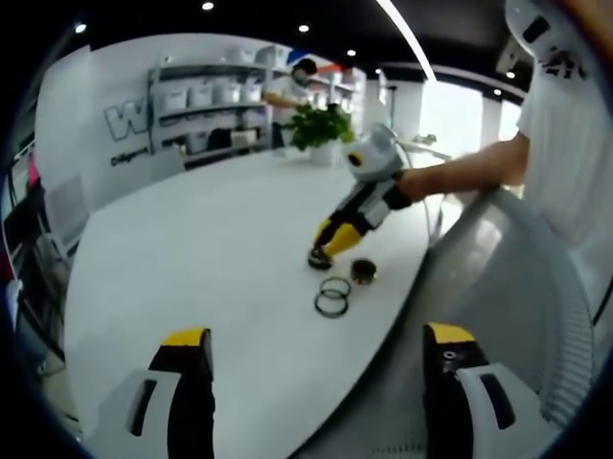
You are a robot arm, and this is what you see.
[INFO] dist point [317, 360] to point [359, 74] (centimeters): 540
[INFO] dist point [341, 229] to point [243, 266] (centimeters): 18
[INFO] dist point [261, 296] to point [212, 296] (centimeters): 8
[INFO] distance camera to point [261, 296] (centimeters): 27
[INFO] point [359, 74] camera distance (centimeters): 366
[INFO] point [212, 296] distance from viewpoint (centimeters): 26
